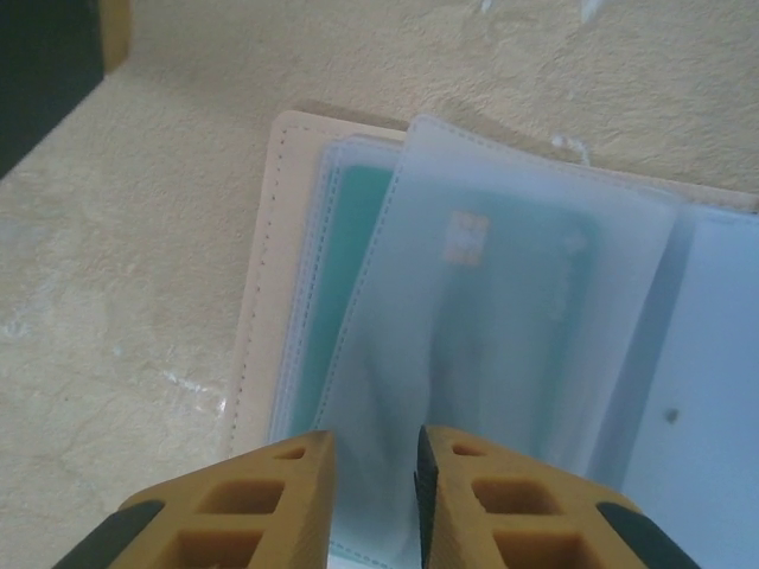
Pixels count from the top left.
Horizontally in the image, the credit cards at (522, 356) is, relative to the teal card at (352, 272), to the right.
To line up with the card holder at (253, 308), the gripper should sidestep left.
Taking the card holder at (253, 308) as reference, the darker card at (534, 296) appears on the right side in the photo.
